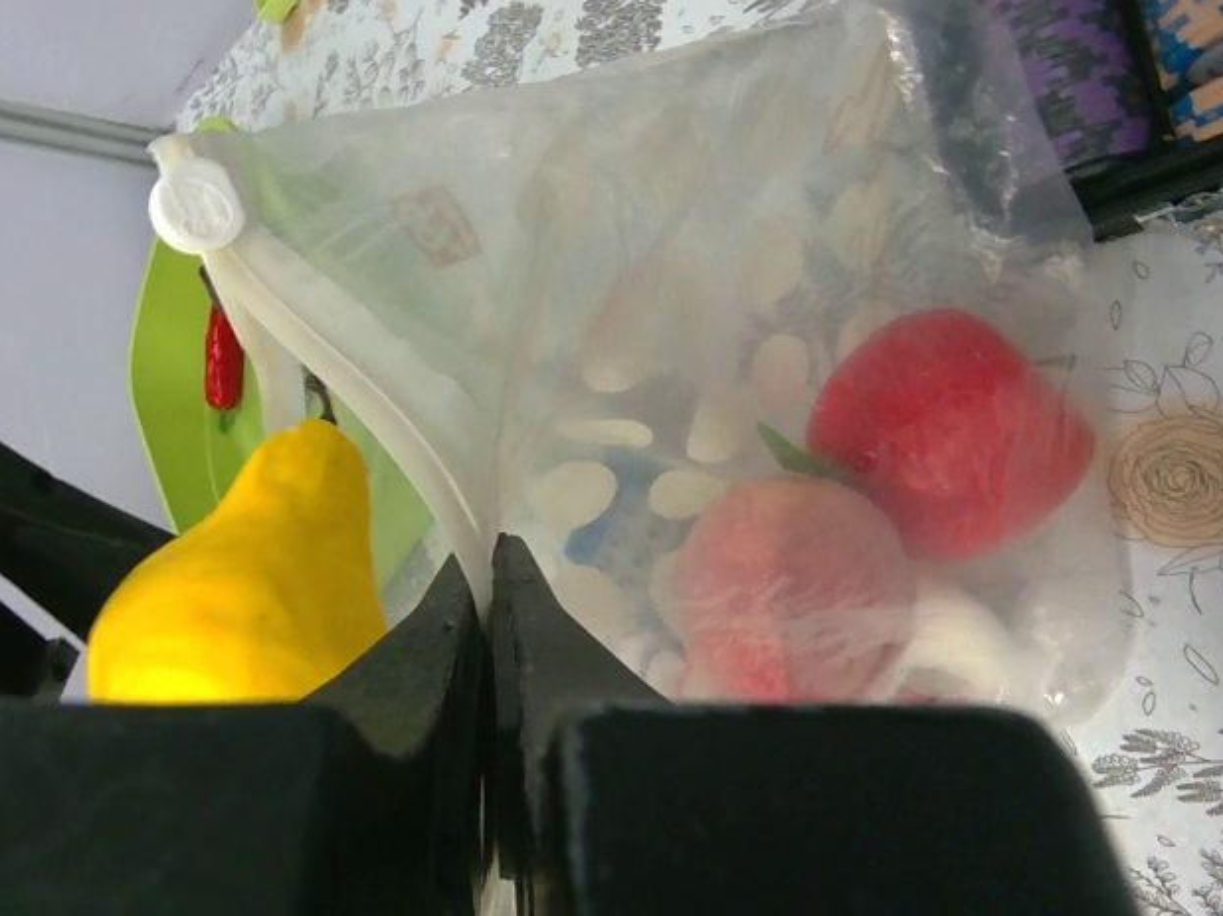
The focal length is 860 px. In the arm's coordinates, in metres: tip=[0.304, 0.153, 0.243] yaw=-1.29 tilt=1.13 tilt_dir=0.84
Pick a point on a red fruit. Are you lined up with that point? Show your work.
Red fruit: pixel (962, 442)
Going straight down, the gripper lands at: (910, 508)
Error right in the picture ≈ 0.011 m
Error up in the picture ≈ 0.021 m
Picture right, in the arm's axes = (cos(yaw), sin(yaw)) = (cos(-1.29), sin(-1.29)) = (0.277, -0.961)
Picture up, in the arm's axes = (-sin(yaw), cos(yaw)) = (0.961, 0.277)
Move = error right · picture right + error up · picture up = 0.011 · (0.277, -0.961) + 0.021 · (0.961, 0.277) = (0.023, -0.005) m
Target = tip + move = (0.304, 0.153) + (0.023, -0.005) = (0.327, 0.148) m
Length of the move = √(0.023² + (-0.005)²) = 0.024 m
Lined up (within 0.02 m)? 0.024 ≥ 0.02, so no
